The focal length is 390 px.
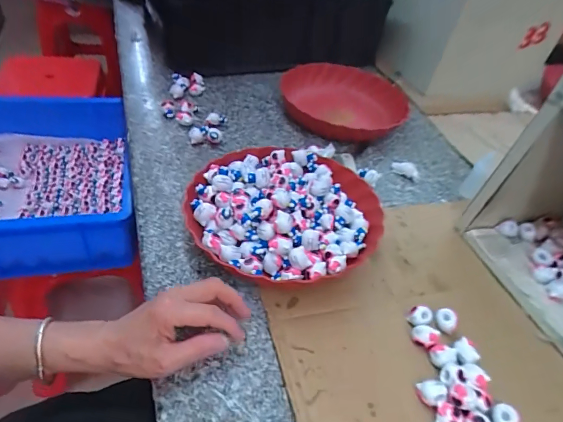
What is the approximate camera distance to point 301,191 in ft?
1.65

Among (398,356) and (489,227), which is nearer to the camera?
(398,356)

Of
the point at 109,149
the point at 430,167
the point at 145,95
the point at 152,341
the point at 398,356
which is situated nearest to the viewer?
the point at 152,341

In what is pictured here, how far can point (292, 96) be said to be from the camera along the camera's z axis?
81.3 centimetres

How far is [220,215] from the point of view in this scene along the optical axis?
0.46 m

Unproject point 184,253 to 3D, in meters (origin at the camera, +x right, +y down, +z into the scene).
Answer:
(-0.118, 0.052, 0.476)

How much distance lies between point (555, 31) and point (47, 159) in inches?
44.32

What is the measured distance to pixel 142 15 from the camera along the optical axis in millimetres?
1117

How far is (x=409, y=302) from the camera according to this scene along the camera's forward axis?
46.2 cm

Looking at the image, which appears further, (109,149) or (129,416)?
(109,149)

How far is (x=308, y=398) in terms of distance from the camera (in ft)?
1.19

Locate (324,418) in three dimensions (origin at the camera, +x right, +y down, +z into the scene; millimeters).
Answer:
(39, 188, 351)

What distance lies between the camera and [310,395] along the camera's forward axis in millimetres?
365

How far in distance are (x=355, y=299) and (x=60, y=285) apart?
68.3 cm

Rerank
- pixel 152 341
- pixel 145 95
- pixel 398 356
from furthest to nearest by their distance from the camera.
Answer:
pixel 145 95
pixel 398 356
pixel 152 341

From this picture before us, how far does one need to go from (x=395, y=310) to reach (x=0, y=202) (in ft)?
2.58

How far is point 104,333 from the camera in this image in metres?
0.35

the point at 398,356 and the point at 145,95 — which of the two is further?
the point at 145,95

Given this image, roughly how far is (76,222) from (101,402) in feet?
1.00

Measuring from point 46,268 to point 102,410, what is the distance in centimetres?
37.2

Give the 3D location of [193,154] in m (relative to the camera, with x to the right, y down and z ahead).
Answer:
(-0.144, -0.092, 0.633)

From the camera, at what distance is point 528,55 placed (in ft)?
2.66

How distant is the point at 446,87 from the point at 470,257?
46.2 centimetres
